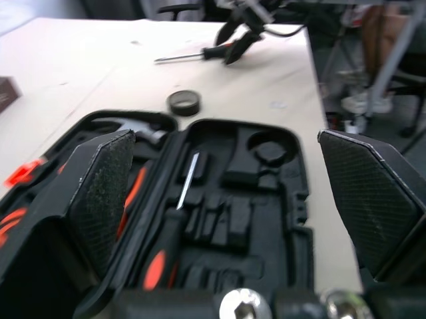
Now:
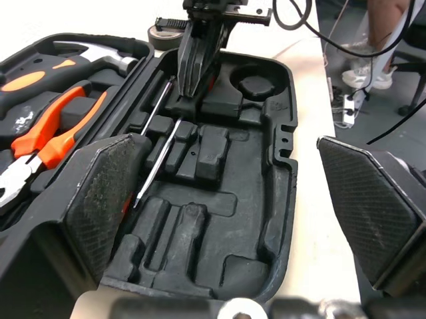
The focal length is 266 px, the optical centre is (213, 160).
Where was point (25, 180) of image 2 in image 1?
hidden
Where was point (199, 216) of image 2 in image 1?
[235, 282]
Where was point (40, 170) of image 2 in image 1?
hidden
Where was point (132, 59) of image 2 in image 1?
[163, 132]
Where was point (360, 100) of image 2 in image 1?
[362, 124]
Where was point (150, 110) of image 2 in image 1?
[182, 182]
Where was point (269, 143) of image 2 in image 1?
[287, 211]
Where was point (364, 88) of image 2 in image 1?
[364, 114]
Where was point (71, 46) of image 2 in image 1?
[109, 122]
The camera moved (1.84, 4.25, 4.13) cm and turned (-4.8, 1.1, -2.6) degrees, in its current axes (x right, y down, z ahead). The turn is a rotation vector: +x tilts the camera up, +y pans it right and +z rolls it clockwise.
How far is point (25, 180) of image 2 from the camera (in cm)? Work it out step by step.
Same point in image 1: hidden, so can't triangulate
Depth by eye ≈ 17.8 cm
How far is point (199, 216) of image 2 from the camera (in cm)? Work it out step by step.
Same point in image 1: (235, 282)
Lens distortion: small
Corrected for the turn = (235, 282) rotated by (4.8, -1.1, 2.6) degrees = (224, 257)
Parallax in y = 257 − 216 = 41 px
Pixels from centre = 257 − 160 = 97 px
Depth = (focal length × move down − pixels from centre × move ahead) ÷ parallax = (266 × 4.25 − 97 × 4.13) ÷ 41 = (1130.5 − 400.61) ÷ 41 = 729.89 ÷ 41 = 17.8 cm
